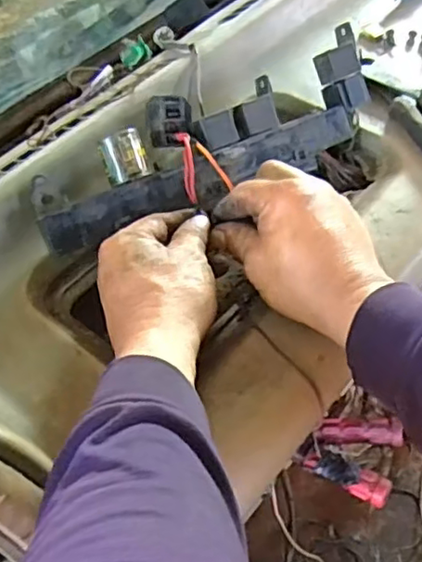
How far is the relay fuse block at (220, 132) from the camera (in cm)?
49.9
